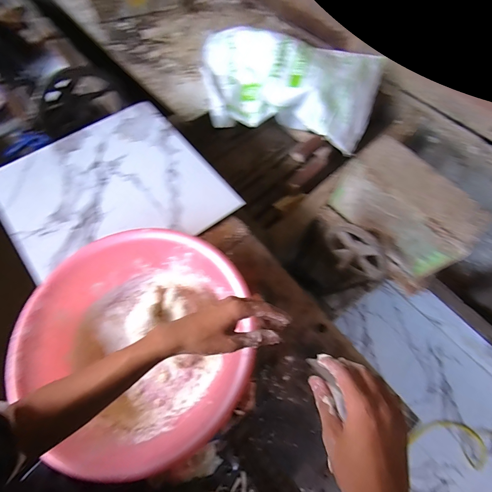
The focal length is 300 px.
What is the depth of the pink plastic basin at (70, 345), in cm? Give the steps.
Edges: (130, 229), (130, 482)
True size ≈ 49.4 cm
Size in the image = 482 - 229 = 253 px
Distance = focal length · true size / size in the image = 300 · 49.4 / 253 = 58.6 cm
